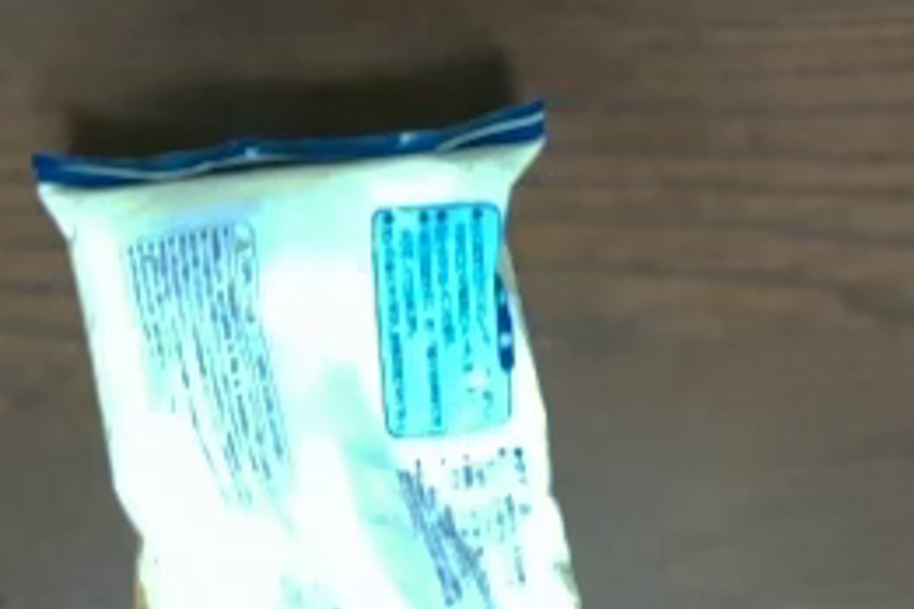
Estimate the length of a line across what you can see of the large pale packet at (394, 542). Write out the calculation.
Actual size ≈ 10.8 cm
Edge pixels: (141, 577), (561, 520)
Size in pixels = sqrt((561 - 141)^2 + (577 - 520)^2) = 424 px
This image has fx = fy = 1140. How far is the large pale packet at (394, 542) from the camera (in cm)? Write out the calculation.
Depth = focal length * actual size / size in pixels = 1140 * 10.8 / 424 = 29.0 cm
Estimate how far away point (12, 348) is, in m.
0.324
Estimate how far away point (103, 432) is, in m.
0.321
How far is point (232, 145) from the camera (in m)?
0.330
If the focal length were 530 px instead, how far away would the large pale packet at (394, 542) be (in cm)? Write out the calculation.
Depth = focal length * actual size / size in pixels = 530 * 10.8 / 424 = 13.5 cm
